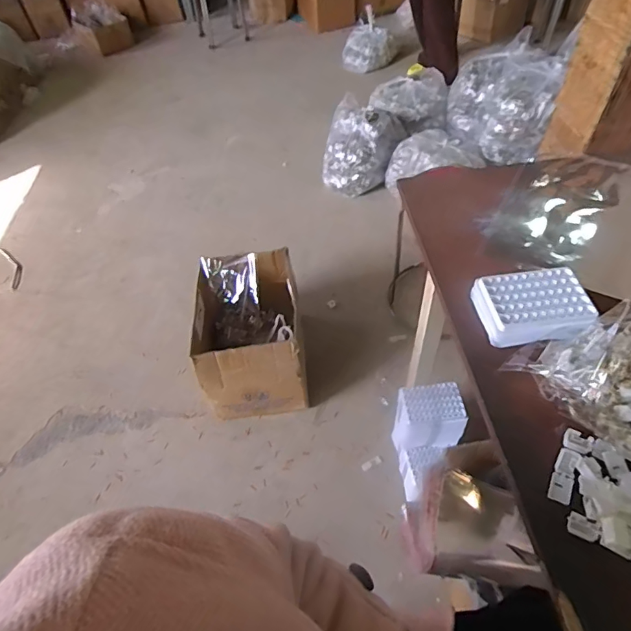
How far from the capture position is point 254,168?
85.95 inches

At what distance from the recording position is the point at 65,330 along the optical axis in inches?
62.87

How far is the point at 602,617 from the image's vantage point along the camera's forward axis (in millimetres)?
414

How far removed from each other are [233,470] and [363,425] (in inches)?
15.16

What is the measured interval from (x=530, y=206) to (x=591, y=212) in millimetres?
88

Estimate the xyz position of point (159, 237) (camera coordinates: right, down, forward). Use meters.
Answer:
(-0.644, -0.321, 1.846)

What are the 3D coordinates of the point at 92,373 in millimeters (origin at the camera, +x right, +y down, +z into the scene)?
(-739, 193, 1491)

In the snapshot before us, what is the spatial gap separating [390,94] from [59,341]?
5.735 ft

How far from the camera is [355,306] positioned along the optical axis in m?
1.564

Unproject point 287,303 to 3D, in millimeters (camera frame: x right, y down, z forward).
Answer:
(-85, -36, 1346)

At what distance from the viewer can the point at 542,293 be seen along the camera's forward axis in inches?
22.98

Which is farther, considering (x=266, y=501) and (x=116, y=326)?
(x=116, y=326)

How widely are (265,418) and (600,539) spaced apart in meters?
0.995

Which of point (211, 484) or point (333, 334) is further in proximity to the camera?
point (333, 334)

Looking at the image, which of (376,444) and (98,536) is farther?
(376,444)

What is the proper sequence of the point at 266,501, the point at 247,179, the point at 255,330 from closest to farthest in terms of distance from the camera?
1. the point at 266,501
2. the point at 255,330
3. the point at 247,179

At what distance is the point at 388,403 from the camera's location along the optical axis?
129.6cm

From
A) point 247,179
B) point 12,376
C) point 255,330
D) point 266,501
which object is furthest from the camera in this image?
point 247,179

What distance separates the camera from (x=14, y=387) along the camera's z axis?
1429 millimetres

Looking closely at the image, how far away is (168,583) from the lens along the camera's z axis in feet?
0.692

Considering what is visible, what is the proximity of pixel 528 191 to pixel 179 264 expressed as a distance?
4.370ft

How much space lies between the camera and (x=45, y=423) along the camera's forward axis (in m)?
1.360

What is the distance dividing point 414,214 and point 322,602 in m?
0.575
